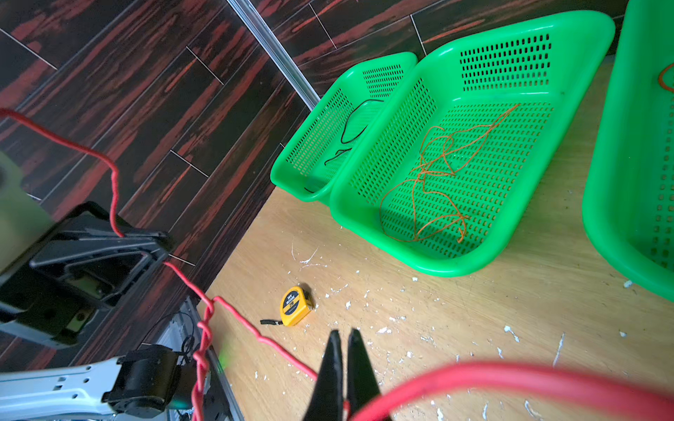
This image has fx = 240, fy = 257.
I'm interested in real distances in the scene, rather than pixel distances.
As the crow flies, the spot at pixel 324,315 to the spot at pixel 217,112 is 621 millimetres.
As the crow flies, the spot at pixel 122,175 to the spot at pixel 189,58 is 330 millimetres.
As the crow flies, the spot at pixel 140,57 to the spot at pixel 333,262 is 650 millimetres.
Seen from the camera, the spot at pixel 189,58 lies at a depth of 634 millimetres.
Measured from the camera, the spot at pixel 96,230 is 188 millimetres away.
